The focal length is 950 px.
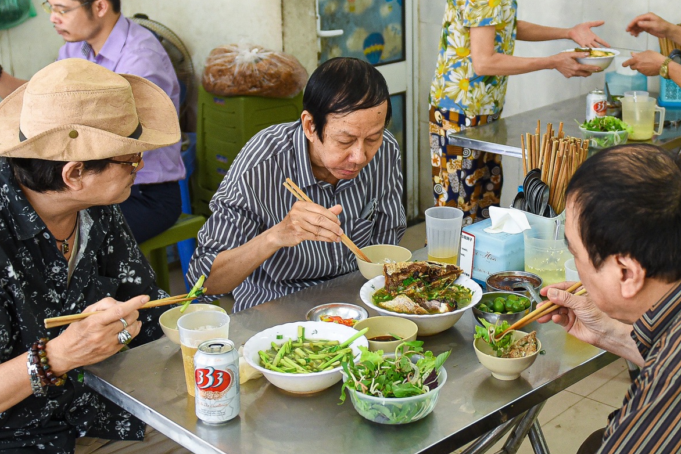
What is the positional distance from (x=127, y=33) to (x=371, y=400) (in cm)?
249

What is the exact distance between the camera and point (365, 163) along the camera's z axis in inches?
97.6

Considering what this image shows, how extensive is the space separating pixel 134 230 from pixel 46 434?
59.4 inches

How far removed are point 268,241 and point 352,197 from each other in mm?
383

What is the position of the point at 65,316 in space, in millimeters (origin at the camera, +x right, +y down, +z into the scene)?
(-530, 173, 1860)

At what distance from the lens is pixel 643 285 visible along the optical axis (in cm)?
154

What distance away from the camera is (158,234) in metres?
3.64

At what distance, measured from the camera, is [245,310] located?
2195 mm

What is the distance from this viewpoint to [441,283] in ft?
7.11

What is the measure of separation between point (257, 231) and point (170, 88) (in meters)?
1.46

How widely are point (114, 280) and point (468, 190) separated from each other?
2247 millimetres

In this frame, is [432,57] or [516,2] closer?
[516,2]

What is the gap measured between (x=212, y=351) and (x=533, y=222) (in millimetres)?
972

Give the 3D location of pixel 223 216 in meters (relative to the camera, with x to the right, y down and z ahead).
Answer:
(-0.30, -0.03, 2.47)

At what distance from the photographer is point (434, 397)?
1.70 metres

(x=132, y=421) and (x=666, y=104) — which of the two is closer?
(x=132, y=421)

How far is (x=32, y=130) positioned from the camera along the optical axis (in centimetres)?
192

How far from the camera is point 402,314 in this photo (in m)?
2.04

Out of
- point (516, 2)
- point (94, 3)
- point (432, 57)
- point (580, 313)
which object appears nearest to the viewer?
point (580, 313)

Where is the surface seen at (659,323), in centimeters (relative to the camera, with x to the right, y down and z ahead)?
(51, 16, 151)

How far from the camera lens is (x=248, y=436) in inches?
65.5

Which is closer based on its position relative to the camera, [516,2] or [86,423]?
[86,423]

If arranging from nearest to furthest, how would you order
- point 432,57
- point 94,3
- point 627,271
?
point 627,271 → point 94,3 → point 432,57
